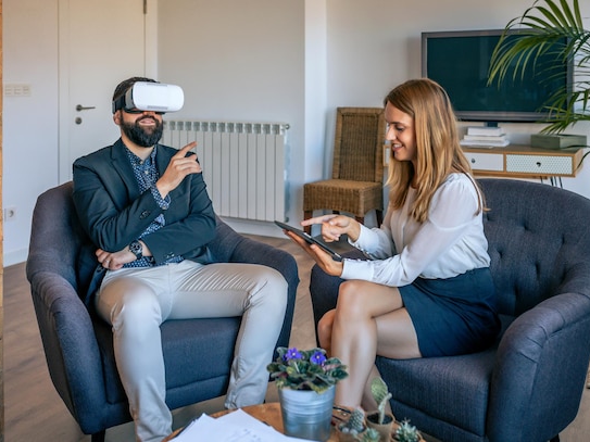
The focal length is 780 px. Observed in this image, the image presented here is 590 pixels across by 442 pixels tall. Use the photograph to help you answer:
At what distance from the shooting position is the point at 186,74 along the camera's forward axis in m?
6.16

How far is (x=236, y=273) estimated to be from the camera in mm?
2536

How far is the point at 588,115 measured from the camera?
15.0 feet

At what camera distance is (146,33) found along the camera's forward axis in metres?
6.13

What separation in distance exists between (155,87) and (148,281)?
608 mm

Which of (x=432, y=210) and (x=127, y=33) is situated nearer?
(x=432, y=210)

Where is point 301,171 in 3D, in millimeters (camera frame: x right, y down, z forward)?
(48, -372, 5770)

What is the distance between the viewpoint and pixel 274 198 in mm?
5816

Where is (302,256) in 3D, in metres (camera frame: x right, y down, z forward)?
(0.05, 0.25, 5.35)

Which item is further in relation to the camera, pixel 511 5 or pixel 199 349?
pixel 511 5

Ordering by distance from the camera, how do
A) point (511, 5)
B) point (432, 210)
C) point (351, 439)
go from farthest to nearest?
point (511, 5) → point (432, 210) → point (351, 439)

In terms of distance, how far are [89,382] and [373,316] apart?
82 centimetres

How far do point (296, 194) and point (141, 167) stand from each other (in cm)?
324

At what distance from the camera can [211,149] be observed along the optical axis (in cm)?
604

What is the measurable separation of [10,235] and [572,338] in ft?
12.8

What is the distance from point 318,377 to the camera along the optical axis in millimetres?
1564

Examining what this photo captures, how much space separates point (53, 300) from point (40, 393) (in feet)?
3.08

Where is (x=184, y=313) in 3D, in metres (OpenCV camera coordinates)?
(-0.35, 0.29, 2.47)

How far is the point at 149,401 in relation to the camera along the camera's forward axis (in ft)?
7.16

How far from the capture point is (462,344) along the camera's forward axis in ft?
7.22

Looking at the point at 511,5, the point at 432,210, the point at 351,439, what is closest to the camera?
the point at 351,439

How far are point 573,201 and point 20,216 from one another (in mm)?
3743
